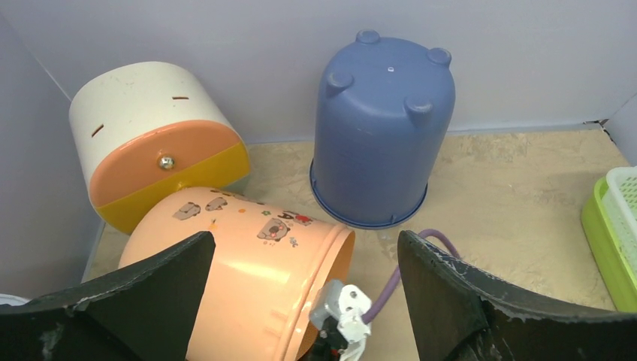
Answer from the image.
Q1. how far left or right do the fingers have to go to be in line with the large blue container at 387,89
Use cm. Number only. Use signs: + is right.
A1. 9.4

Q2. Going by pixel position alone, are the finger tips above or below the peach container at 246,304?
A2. Above.

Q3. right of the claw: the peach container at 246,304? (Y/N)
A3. N.

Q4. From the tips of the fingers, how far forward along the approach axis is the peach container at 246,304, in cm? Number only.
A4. 4.4

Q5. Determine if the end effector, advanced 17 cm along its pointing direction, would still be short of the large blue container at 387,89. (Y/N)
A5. Y.

